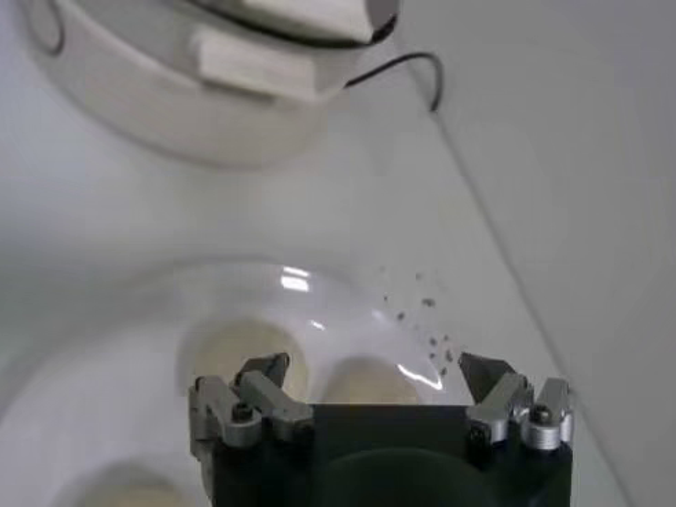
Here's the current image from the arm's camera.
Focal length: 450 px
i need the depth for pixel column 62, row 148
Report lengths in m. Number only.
0.333
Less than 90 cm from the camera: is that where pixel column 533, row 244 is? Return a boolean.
true
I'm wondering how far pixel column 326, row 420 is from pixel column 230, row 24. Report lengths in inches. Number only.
8.9
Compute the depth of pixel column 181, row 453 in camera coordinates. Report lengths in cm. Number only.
27.9
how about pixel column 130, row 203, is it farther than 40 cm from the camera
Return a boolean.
false
